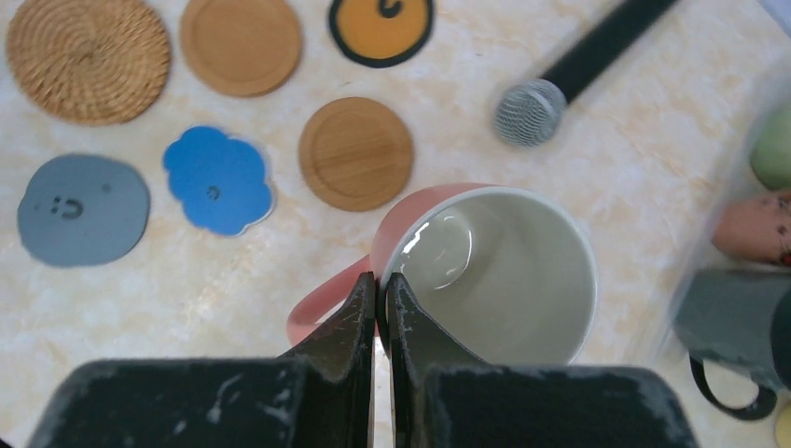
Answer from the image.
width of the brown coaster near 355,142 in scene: 3.5 in
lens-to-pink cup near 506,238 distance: 7.1 in
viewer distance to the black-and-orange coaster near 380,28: 12.9 in
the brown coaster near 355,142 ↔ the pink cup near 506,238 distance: 7.0 in
